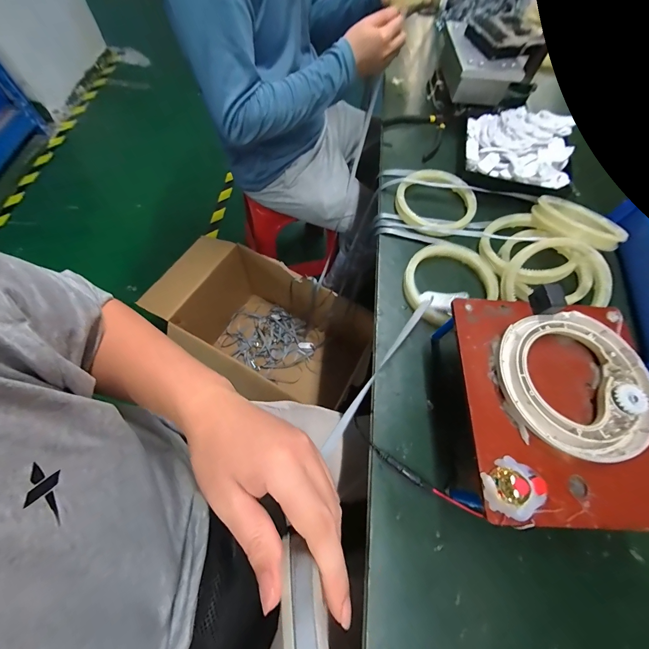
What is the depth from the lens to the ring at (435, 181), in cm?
46.4
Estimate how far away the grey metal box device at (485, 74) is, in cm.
55.0
